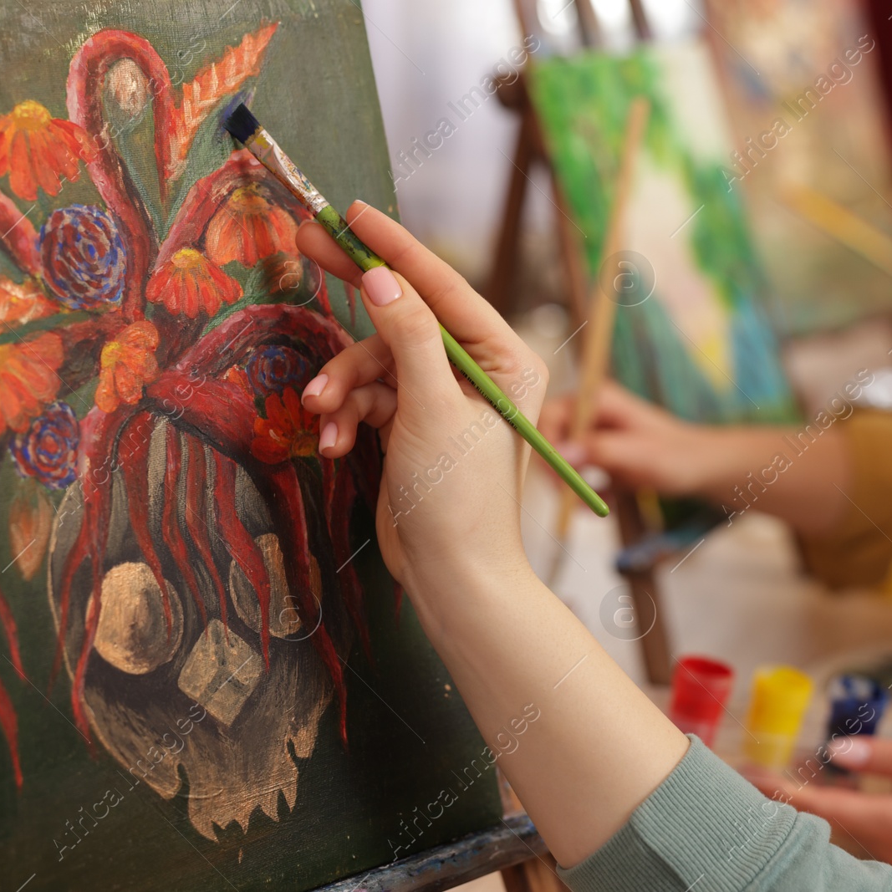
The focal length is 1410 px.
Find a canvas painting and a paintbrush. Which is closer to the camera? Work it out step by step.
Canvas painting: pixel (667, 231), depth ≈ 82.5 cm
Paintbrush: pixel (600, 309), depth ≈ 74.9 cm
Depths: 74.9 < 82.5
Closer: paintbrush
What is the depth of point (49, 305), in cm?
41.5
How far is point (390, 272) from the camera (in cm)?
43.1
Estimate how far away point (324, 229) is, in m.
0.447
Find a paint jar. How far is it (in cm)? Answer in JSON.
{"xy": [775, 715], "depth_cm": 59.0}
